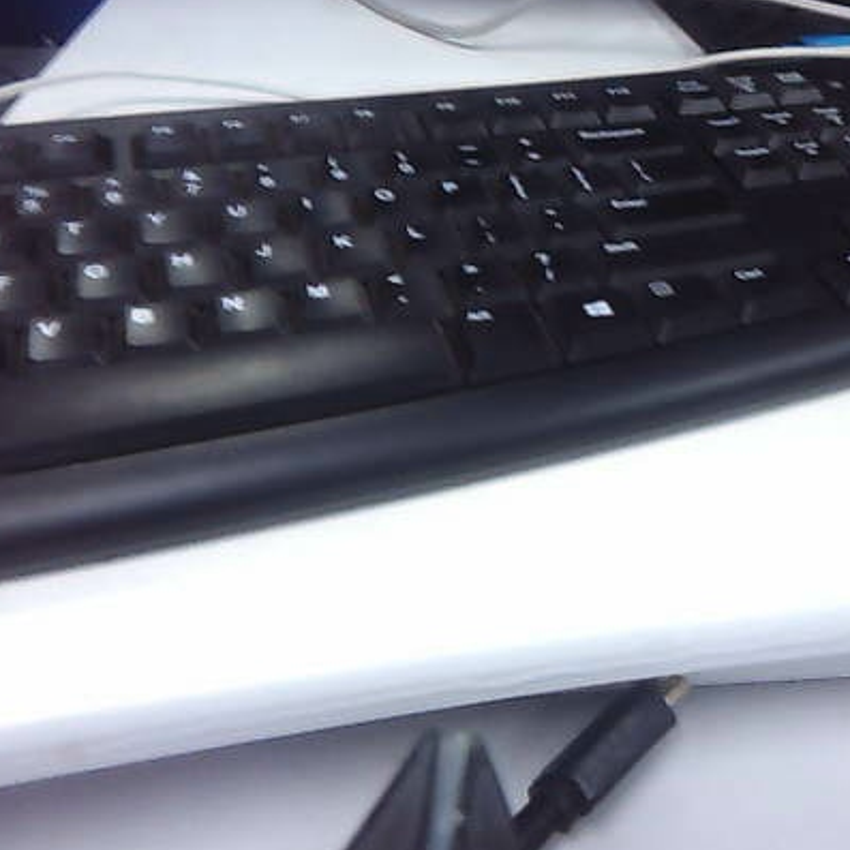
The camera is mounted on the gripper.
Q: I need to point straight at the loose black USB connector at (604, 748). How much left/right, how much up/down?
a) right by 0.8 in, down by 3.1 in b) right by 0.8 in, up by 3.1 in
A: a)
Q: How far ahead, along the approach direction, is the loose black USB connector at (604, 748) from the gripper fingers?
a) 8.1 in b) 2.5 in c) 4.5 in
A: b)
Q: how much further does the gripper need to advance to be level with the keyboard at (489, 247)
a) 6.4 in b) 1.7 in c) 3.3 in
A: a)
